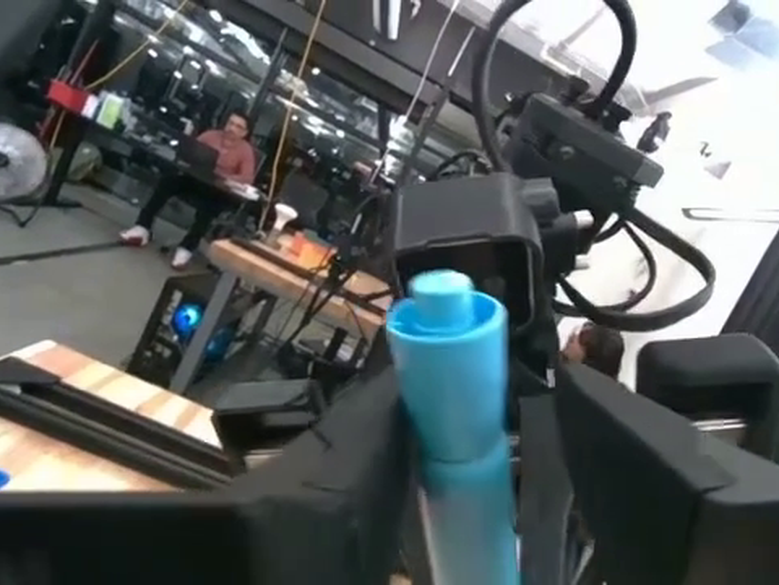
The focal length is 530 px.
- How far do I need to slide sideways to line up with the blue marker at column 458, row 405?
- Close to 7 mm to the left.
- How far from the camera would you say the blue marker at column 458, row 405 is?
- I'd estimate 81 mm.
